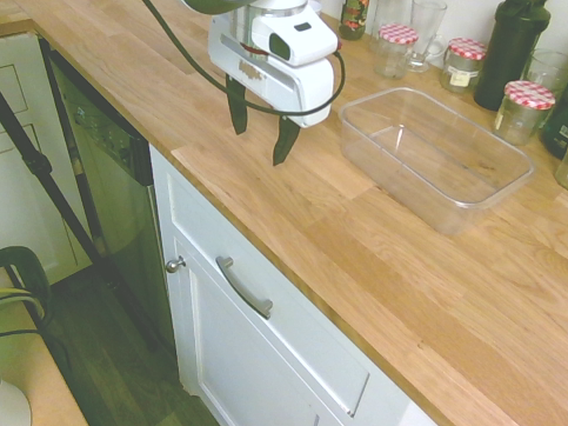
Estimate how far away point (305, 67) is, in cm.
49.7
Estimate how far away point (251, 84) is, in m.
0.580
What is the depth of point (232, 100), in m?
0.641
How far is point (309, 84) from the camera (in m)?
0.499
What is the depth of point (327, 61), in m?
0.516
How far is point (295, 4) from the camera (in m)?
0.494
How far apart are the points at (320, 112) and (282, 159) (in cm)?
11.7
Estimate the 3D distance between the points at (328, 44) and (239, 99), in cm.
18.1
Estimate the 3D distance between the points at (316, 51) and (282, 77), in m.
0.061
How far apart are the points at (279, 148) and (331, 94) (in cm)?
11.3
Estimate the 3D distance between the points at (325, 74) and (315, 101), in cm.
3.1
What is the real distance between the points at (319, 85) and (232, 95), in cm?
17.2
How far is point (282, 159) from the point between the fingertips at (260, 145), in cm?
4.9
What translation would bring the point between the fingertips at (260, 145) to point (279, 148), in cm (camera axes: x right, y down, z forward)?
2.9, 0.5, -5.1
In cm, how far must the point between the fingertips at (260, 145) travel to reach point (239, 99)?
7.1
